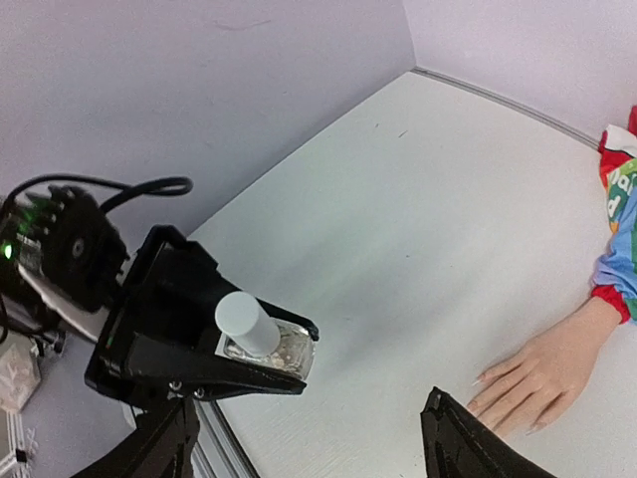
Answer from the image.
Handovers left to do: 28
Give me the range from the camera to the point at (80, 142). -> Measured from the camera, the point at (80, 142) is 0.45 m away.
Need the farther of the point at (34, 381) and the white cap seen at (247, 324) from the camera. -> When the point at (34, 381) and the white cap seen at (247, 324) are compared by camera distance, the farther is the point at (34, 381).
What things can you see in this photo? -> I can see a white table, a black robot gripper with a small clear container that has a white top, a person's hand with a colourful sleeve, and dark gripper fingertips at the bottom edge.
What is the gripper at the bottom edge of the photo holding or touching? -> The gripper at the bottom edge doesn't appear to be holding anything, as the space between its fingertips is empty.
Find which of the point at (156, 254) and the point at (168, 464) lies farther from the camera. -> From the camera's viewpoint, the farther of the point at (156, 254) and the point at (168, 464) is the point at (156, 254).
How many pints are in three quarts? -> Six pints
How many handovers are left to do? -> There are 28 handovers left to do.
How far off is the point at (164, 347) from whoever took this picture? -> The distance from the camera to the point at (164, 347) comes out to 0.14 m.
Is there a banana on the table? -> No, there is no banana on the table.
